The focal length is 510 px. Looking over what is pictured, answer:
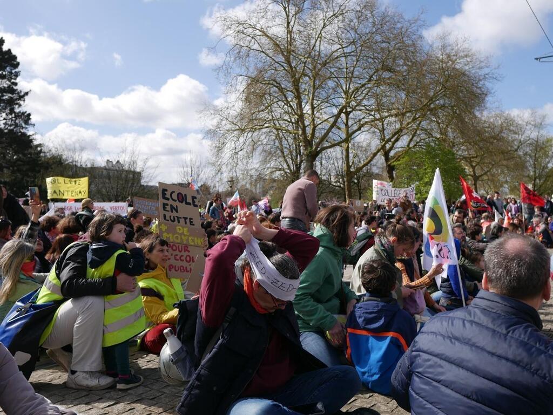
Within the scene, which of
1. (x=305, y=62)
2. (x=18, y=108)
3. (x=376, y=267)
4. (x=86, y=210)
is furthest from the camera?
(x=18, y=108)

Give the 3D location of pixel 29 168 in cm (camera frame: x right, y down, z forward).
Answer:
(-1733, -277, 3553)

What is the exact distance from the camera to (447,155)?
3266 centimetres

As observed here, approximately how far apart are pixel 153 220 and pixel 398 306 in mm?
8980

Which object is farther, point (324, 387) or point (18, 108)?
point (18, 108)

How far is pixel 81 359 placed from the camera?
4.42m

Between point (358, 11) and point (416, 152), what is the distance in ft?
36.3

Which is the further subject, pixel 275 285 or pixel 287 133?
pixel 287 133

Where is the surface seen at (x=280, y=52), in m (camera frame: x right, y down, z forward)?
(0.20, -7.77, 25.34)

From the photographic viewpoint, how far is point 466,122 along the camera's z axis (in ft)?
92.8

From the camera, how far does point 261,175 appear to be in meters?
29.2

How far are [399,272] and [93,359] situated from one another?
9.52ft

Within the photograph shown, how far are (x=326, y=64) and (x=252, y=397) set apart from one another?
24436 millimetres

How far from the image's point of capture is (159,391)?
4.35 m

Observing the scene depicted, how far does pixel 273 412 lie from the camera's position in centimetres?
267

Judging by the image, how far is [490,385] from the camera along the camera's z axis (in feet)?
6.24

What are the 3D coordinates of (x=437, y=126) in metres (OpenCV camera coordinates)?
(9.61, -4.83, 30.12)

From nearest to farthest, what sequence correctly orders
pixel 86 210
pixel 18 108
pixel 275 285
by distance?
pixel 275 285, pixel 86 210, pixel 18 108

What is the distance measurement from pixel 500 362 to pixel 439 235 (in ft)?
13.6

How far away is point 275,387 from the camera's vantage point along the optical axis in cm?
302

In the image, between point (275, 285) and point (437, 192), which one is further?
point (437, 192)

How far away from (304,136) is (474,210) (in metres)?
10.6

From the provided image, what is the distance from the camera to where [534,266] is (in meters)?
2.09
